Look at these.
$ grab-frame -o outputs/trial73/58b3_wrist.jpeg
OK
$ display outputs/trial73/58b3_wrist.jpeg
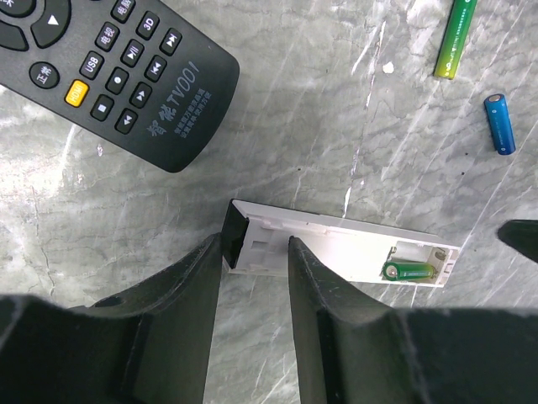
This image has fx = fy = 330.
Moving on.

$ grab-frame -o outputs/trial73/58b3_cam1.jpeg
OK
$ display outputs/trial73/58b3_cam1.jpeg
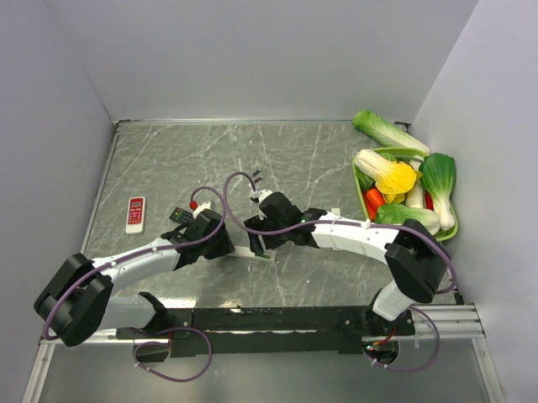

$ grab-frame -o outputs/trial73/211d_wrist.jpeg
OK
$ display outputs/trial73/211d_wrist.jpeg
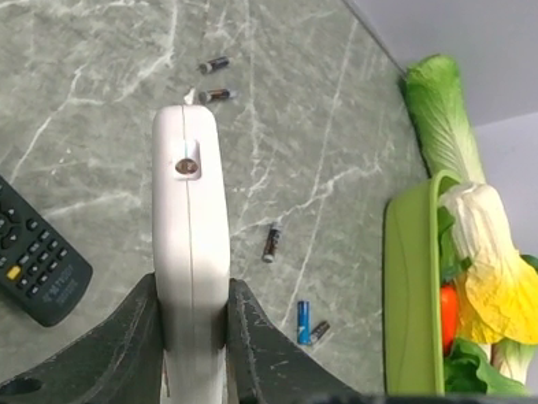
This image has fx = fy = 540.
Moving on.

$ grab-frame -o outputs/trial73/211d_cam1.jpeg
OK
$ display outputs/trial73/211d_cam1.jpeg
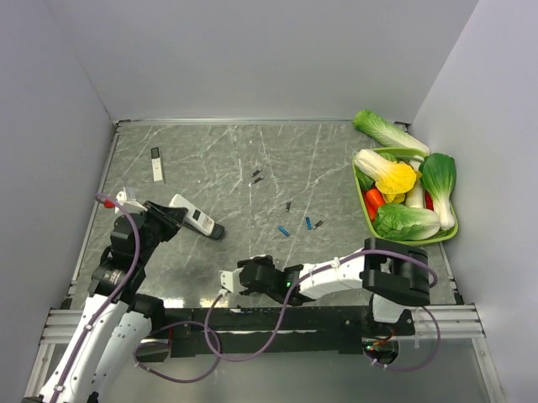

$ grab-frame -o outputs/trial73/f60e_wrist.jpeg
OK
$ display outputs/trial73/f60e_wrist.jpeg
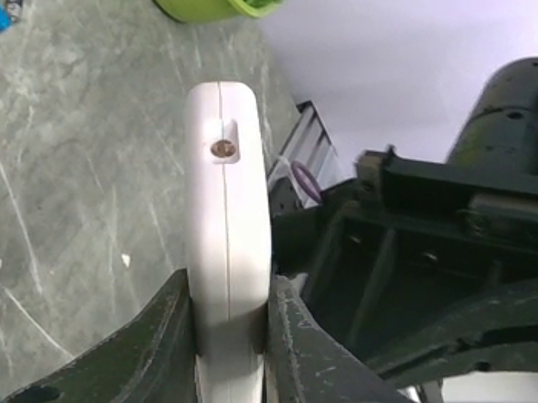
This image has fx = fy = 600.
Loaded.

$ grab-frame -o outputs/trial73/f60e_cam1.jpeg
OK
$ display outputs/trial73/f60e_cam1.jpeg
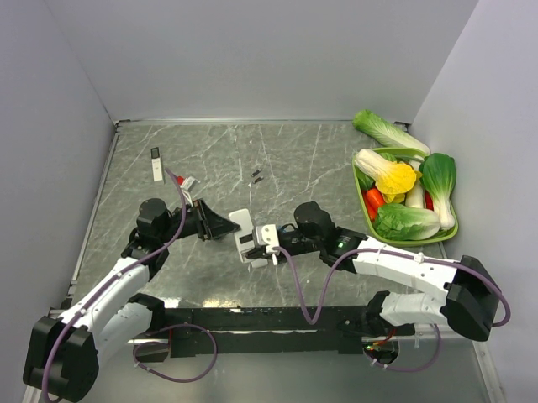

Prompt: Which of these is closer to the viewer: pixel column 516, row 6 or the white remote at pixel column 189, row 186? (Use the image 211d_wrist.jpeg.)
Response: The white remote at pixel column 189, row 186 is closer.

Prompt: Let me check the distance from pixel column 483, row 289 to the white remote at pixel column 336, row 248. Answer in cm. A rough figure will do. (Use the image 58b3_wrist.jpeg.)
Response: It comes to 19 cm.

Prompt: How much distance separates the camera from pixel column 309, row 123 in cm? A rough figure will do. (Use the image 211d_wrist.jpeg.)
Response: The depth is 62 cm.

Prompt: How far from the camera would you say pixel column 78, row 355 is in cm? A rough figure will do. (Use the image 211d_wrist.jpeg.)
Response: Roughly 9 cm from the viewpoint.

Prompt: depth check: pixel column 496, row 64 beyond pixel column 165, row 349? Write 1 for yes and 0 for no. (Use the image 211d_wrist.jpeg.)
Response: 1

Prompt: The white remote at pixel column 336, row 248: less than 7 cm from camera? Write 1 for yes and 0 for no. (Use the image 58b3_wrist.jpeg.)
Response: 0

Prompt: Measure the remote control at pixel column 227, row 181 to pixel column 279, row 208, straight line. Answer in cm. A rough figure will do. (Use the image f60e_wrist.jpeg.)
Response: It's about 53 cm.

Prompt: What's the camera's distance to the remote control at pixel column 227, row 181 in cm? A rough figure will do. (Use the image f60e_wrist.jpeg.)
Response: Estimated at 12 cm.

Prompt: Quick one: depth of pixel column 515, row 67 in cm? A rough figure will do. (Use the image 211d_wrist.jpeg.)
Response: Maybe 87 cm.

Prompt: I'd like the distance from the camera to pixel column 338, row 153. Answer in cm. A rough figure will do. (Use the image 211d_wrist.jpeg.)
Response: Looks like 66 cm.

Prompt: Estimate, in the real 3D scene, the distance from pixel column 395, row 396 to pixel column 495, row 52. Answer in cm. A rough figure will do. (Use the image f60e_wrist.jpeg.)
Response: Around 74 cm.

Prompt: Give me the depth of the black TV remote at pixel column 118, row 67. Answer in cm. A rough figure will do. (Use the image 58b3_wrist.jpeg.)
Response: Close to 10 cm.

